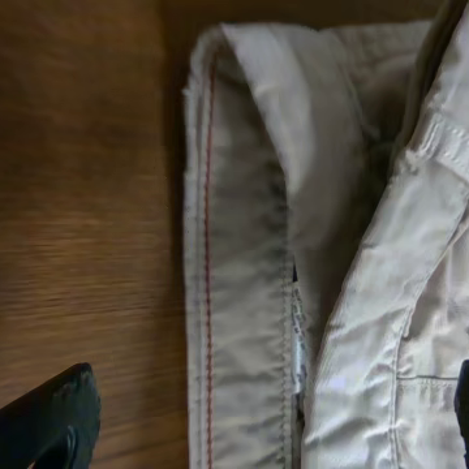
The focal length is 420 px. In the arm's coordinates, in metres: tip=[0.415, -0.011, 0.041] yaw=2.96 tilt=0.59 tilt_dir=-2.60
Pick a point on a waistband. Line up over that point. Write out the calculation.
Waistband: pixel (254, 262)
Going straight down, the gripper lands at: (203, 320)
Offset right in the image ≈ 0.019 m
Offset up in the image ≈ 0.019 m
Image right, in the arm's axes = (cos(yaw), sin(yaw)) = (cos(2.96), sin(2.96)) = (-0.984, 0.181)
Image up, in the arm's axes = (-sin(yaw), cos(yaw)) = (-0.181, -0.984)
Move = offset right × image right + offset up × image up = 0.019 × (-0.984, 0.181) + 0.019 × (-0.181, -0.984) = (-0.022, -0.015) m
New position = tip + move = (0.415, -0.011) + (-0.022, -0.015) = (0.393, -0.026) m
Length of the move = √((-0.022)² + (-0.015)²) = 0.027 m
Lined up to begin with (within 0.02 m)? 0.027 ≥ 0.02, so no
